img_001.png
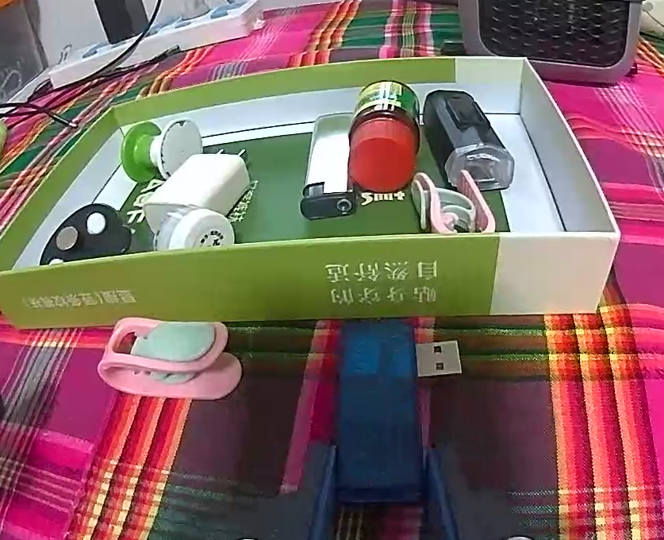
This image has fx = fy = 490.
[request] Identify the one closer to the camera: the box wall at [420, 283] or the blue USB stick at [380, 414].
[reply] The blue USB stick.
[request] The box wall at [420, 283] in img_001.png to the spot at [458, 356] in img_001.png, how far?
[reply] About 0.025 meters.
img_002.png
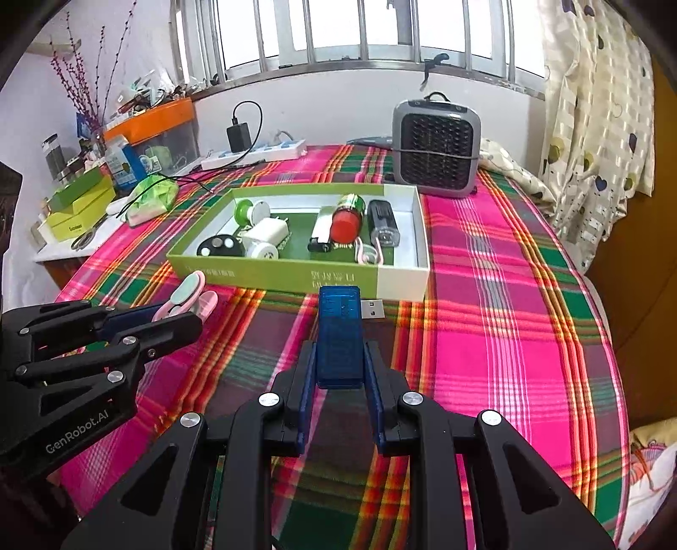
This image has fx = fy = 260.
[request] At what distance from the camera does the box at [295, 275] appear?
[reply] About 0.199 meters.
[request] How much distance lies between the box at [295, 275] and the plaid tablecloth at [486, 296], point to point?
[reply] About 0.159 meters.
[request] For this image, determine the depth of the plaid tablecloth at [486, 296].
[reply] About 0.194 meters.
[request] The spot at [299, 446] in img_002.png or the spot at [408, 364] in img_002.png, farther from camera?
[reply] The spot at [408, 364] in img_002.png.
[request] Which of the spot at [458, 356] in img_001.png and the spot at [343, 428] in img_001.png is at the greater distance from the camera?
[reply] The spot at [458, 356] in img_001.png.
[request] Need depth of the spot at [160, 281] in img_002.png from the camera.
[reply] About 0.242 meters.
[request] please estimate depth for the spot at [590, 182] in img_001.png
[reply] About 0.144 meters.
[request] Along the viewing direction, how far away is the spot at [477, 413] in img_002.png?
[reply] About 0.129 meters.
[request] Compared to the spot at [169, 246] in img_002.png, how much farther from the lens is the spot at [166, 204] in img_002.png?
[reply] About 0.077 meters.
